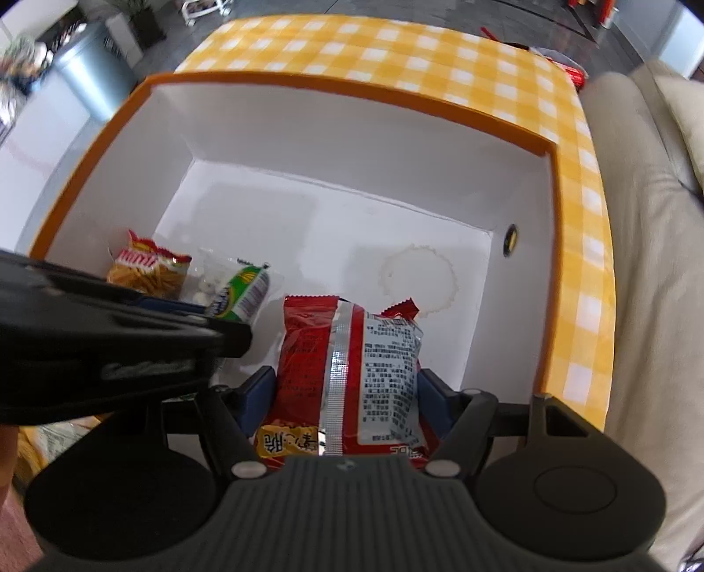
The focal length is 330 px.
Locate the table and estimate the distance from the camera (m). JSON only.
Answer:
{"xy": [396, 53], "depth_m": 0.325}

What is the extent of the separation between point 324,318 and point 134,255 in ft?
0.518

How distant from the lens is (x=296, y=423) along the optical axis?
0.404ft

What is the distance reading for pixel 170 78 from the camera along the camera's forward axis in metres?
0.175

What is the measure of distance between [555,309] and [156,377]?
14.1 cm

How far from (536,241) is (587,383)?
0.148 meters

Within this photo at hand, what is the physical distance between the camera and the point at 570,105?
30.1 cm

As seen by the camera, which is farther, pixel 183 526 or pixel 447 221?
pixel 447 221

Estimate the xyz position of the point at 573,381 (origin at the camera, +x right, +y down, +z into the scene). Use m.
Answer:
(0.178, 0.067, 0.210)

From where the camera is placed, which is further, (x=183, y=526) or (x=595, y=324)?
(x=595, y=324)

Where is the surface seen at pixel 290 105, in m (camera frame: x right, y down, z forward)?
(-0.037, -0.123, 0.184)

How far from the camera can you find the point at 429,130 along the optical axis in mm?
171

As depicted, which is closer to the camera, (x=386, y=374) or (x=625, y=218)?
(x=386, y=374)

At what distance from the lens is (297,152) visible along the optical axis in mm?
232

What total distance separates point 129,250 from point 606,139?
0.707 meters

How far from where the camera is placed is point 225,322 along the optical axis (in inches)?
5.67

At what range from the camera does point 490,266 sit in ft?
0.763

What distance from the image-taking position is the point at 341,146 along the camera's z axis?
21.2 centimetres
